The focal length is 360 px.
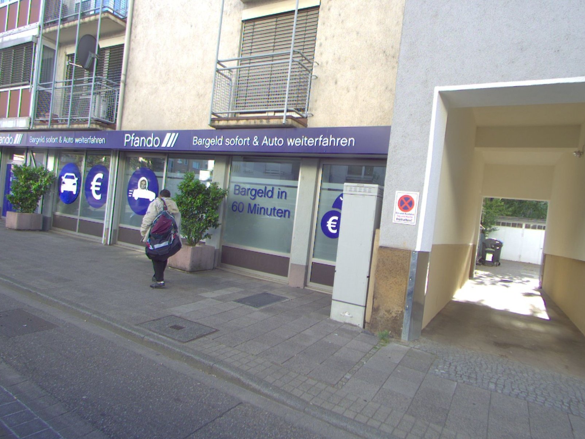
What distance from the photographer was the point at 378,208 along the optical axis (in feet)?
16.1

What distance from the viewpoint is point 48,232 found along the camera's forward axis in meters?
11.5

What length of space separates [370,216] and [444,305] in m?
3.33

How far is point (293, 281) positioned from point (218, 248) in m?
2.04

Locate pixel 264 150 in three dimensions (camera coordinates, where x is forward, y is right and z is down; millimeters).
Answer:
(6906, -522, -1262)

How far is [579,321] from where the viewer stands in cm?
637

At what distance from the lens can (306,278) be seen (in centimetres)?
689

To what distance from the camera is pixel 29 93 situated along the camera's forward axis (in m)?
11.2

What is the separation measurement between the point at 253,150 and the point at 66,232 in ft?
24.6

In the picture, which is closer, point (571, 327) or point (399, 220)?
point (399, 220)

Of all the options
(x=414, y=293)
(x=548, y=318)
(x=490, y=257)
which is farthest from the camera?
(x=490, y=257)

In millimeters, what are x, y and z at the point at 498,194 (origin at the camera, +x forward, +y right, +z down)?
(12953, 7596, -908)

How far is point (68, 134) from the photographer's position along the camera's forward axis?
10.4 m

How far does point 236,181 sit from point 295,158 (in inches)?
72.0

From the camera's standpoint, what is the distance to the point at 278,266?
724cm

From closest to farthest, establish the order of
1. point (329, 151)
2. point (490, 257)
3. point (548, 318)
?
point (329, 151), point (548, 318), point (490, 257)

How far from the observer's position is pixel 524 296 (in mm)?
9729

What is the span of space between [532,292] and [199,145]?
35.1 ft

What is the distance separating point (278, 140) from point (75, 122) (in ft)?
20.9

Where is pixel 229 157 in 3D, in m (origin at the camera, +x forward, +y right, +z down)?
(8.05, -1.37, -1.30)

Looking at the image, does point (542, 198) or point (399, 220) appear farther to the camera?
point (542, 198)

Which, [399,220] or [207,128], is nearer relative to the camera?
[399,220]

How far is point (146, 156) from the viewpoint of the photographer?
9519 millimetres
